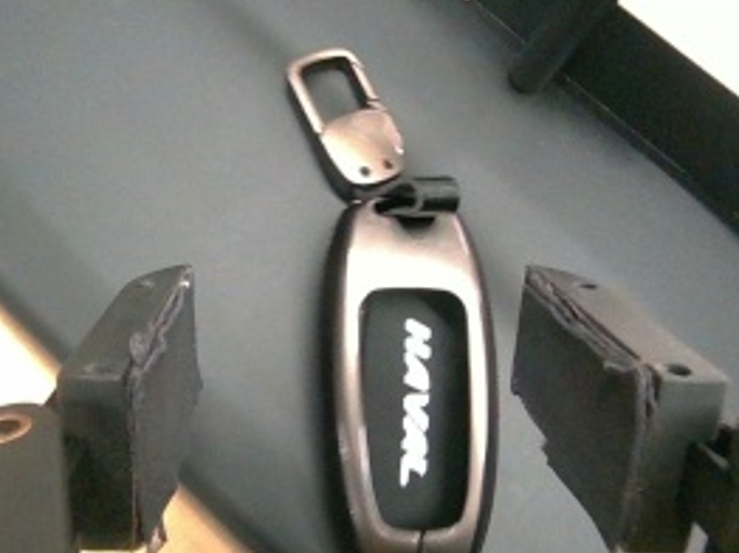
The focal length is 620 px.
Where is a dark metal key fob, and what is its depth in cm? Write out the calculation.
Location: (410, 317)
Endpoints: (333, 360), (491, 350)
Apparent size = sqrt((491 - 333)^2 + (360 - 350)^2) = 158 px
True size: about 3.6 cm
Distance from the camera = focal length * true size / apparent size = 620 * 3.6 / 158 = 14.1 cm
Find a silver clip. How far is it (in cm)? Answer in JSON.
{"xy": [359, 142], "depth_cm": 16.5}
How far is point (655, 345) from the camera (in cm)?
7.3
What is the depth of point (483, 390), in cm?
13.5
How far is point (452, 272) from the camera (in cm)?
14.5
